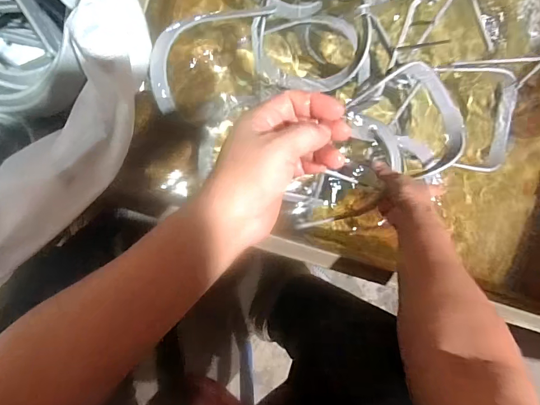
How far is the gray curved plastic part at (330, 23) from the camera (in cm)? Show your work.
Edges: (252, 50), (369, 48)
Actual size ≈ 17.4 cm
Apparent size = √((369 - 252)² + (50 - 48)²) = 117 px
Focal length ≈ 370 px
Depth = focal length · actual size / apparent size = 370 · 17.4 / 117 = 55.0 cm
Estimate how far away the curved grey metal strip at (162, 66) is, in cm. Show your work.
Edges: (160, 112), (268, 6)
Actual size ≈ 21.2 cm
Apparent size = √((268 - 160)² + (112 - 6)²) = 151 px
Depth = focal length · actual size / apparent size = 370 · 21.2 / 151 = 51.9 cm
